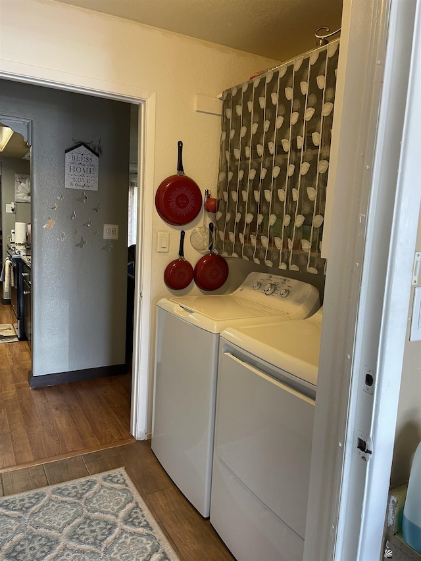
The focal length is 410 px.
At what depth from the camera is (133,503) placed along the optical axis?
194 centimetres

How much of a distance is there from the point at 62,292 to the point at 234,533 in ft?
7.43

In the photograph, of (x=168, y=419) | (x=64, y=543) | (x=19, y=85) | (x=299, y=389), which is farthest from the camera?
(x=19, y=85)

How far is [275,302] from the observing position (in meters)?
2.17

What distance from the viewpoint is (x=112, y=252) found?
3414mm

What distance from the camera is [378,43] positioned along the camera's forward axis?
776mm

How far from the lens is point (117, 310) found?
350 cm

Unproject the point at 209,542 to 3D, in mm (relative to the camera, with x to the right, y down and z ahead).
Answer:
(-4, 1116, 1743)

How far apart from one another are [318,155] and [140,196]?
3.48 ft

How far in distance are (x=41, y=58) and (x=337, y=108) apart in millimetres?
1507

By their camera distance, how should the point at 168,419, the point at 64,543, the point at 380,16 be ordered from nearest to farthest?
1. the point at 380,16
2. the point at 64,543
3. the point at 168,419

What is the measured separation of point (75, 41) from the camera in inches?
80.0

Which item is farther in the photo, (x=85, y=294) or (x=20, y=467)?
(x=85, y=294)

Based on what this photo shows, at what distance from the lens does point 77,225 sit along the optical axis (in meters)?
3.24

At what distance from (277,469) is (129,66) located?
2046 mm

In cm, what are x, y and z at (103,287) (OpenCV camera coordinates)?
(-89, 6, 342)

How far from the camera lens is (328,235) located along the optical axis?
1259 mm

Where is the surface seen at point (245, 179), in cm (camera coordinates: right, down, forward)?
(19, -55, 223)

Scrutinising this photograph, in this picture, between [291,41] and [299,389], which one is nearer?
[299,389]

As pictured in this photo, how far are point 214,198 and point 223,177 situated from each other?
0.14 meters

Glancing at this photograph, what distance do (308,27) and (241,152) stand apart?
0.70 metres

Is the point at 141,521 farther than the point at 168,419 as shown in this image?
No

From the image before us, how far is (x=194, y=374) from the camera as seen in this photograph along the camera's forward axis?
1.89 metres
